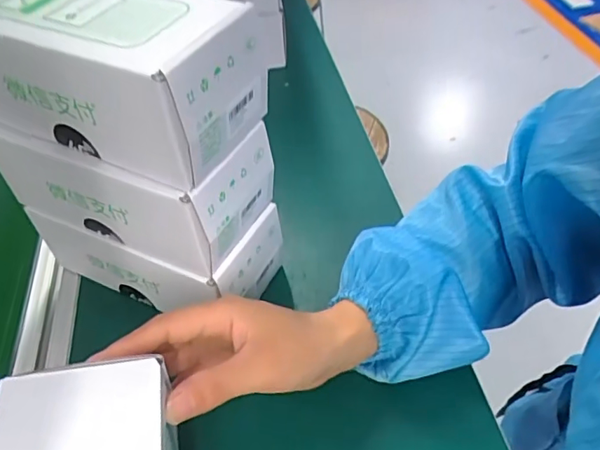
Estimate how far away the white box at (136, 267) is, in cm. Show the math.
Endpoints: (41, 237), (282, 234)
True span ≈ 19.6 cm
Span in the image = √((282 - 41)² + (237 - 234)²) = 241 px
Focal length ≈ 520 px
Distance from the camera = focal length · true span / span in the image = 520 · 19.6 / 241 = 42.3 cm
